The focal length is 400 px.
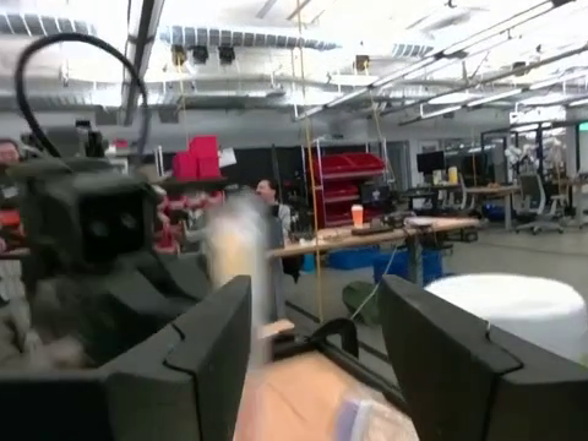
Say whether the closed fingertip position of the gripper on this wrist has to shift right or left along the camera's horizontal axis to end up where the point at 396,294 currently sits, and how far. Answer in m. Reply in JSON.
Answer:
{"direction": "right", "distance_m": 0.018}

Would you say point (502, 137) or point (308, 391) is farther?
point (502, 137)

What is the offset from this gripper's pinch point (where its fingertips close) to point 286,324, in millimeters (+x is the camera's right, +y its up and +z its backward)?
(-23, -197, -717)

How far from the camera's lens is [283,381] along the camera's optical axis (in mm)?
615

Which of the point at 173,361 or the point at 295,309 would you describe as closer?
the point at 173,361

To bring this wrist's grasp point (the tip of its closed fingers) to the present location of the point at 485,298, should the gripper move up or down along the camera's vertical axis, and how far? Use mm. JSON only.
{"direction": "down", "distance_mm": 35}

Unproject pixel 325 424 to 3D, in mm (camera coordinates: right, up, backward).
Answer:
(39, -258, -499)

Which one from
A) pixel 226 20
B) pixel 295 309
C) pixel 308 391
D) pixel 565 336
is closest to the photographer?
pixel 565 336

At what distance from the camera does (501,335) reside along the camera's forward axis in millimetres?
71

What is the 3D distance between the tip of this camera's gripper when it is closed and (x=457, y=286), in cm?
24.3

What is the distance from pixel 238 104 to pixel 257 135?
1.479 ft

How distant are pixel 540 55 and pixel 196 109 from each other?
4.22 metres

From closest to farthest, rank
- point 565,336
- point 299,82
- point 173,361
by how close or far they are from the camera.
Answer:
point 173,361 → point 565,336 → point 299,82

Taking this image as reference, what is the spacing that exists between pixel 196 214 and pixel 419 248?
1.80m

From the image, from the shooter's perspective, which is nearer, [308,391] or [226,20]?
[308,391]

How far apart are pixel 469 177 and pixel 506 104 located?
3.517ft

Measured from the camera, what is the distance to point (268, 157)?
4711mm

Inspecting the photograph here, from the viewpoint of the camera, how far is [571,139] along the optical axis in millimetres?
5171

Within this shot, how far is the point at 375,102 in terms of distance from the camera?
5.36m

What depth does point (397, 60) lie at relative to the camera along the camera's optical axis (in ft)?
16.11

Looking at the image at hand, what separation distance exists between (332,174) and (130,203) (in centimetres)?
426.3

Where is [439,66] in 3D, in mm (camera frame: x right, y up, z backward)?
(1806, 1921, -5009)

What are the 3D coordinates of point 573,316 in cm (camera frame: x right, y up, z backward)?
(17.4, -6.0, -25.2)

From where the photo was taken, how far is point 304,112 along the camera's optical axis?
521.2cm

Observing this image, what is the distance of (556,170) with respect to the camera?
205.13 inches

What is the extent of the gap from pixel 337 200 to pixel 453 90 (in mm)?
2476

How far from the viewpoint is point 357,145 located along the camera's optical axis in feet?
17.42
